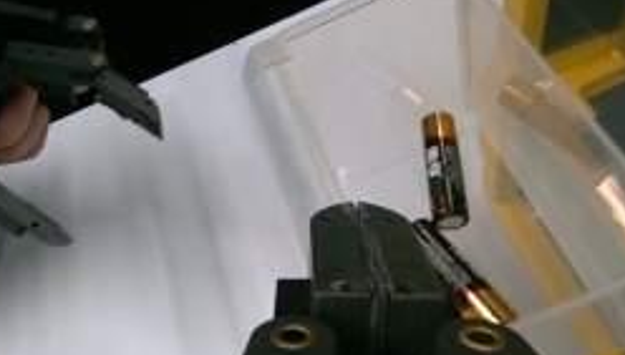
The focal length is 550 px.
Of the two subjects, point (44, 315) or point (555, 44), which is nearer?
point (555, 44)

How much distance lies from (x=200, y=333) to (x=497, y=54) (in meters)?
0.250

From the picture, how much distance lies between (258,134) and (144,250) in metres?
0.122

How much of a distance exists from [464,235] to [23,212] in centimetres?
24.7

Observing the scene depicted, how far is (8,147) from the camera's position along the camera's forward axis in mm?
315

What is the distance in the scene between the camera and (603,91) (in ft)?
0.782

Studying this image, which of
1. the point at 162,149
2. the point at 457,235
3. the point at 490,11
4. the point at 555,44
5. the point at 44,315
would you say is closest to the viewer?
the point at 490,11

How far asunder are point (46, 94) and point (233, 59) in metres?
0.192

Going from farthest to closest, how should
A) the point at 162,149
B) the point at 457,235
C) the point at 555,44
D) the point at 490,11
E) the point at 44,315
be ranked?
1. the point at 162,149
2. the point at 44,315
3. the point at 457,235
4. the point at 555,44
5. the point at 490,11

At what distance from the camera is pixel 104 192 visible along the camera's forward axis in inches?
16.92

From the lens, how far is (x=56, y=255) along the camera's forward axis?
40.6cm

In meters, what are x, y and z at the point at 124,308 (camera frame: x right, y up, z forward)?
(-0.129, -0.090, 0.367)

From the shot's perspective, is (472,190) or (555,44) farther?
(472,190)

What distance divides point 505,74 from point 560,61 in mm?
68

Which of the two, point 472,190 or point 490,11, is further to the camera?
point 472,190

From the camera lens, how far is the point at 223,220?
1.276 feet

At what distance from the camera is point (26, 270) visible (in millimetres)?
405

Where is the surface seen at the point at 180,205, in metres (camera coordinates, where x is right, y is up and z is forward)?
(-0.099, -0.021, 0.406)

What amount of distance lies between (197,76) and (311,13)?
11.6 centimetres

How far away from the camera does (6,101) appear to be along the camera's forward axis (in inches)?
11.99

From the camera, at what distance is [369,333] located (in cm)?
8.1

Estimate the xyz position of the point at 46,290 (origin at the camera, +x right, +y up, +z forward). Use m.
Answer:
(-0.195, -0.083, 0.391)

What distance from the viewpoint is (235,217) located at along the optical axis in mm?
388
